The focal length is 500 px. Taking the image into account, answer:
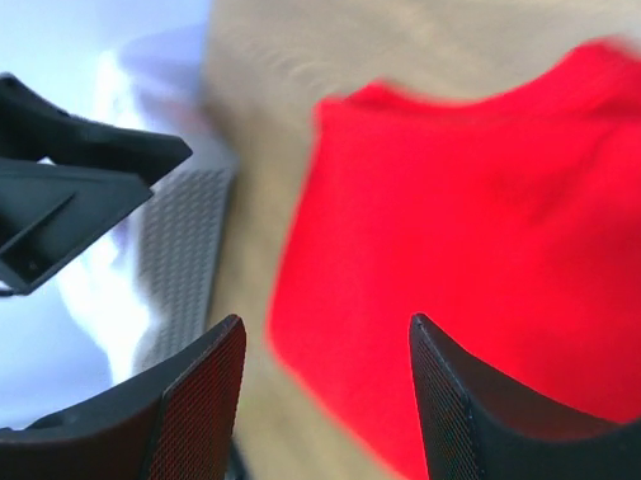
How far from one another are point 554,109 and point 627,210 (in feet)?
0.172

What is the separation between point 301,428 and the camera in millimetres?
411

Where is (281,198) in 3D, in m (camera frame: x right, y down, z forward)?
(-0.033, -0.035, 0.432)

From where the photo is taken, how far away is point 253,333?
0.496 m

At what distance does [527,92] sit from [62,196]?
223 mm

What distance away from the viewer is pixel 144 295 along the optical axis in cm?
53.0

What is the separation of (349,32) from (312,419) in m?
0.288

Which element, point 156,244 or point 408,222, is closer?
point 408,222

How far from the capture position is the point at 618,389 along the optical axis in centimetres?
17.1

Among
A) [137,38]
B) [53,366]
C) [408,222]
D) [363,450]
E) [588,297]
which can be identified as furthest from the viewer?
[53,366]

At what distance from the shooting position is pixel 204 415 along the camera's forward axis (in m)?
0.107

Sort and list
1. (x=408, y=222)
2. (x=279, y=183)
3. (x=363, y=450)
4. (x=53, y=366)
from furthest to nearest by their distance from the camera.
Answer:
(x=53, y=366), (x=279, y=183), (x=363, y=450), (x=408, y=222)

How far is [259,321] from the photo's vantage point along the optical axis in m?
0.482

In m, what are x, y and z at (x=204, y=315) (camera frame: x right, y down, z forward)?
(-0.141, 0.093, 0.614)

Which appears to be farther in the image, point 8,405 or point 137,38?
point 8,405

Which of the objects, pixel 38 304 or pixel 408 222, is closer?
pixel 408 222

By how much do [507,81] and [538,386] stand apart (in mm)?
134

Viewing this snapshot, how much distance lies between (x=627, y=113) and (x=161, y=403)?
0.179 meters

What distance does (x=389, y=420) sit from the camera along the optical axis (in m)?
0.292

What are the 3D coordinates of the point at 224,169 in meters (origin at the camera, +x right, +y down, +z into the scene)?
(-0.097, -0.071, 0.511)

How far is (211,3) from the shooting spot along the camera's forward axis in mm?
577

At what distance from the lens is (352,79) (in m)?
0.332
